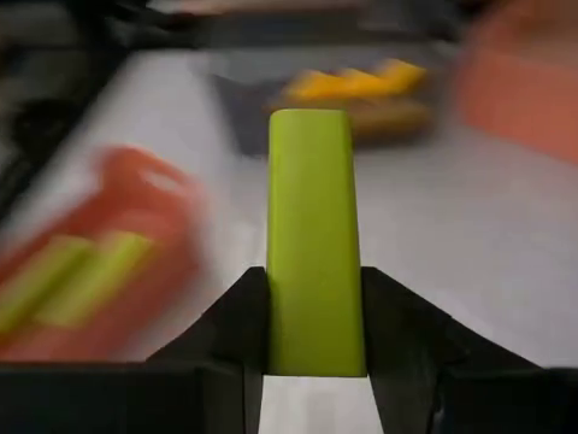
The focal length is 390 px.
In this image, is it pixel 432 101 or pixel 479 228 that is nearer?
pixel 479 228

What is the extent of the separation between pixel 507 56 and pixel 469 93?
4.0 cm

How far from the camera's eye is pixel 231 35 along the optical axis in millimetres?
384

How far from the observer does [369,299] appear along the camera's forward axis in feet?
0.31

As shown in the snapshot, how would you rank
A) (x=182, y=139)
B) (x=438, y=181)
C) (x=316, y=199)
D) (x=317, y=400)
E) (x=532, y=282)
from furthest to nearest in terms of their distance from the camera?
(x=182, y=139) → (x=438, y=181) → (x=532, y=282) → (x=317, y=400) → (x=316, y=199)

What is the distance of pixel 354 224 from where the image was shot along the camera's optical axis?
10.4 centimetres

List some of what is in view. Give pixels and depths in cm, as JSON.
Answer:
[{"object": "light green block", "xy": [314, 241], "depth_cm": 10.0}]

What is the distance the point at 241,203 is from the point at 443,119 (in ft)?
0.64

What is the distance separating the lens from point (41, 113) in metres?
0.37

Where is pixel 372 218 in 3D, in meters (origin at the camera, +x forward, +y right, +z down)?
(0.281, 0.059, 0.001)

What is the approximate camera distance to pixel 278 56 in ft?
1.36

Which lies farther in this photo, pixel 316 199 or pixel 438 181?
pixel 438 181

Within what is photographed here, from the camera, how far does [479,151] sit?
0.32 meters

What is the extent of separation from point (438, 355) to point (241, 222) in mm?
231

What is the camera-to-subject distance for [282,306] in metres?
0.09

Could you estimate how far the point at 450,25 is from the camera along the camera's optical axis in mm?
423

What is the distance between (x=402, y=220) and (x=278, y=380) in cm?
13.9

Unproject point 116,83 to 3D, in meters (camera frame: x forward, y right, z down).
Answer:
(0.438, -0.200, -0.154)
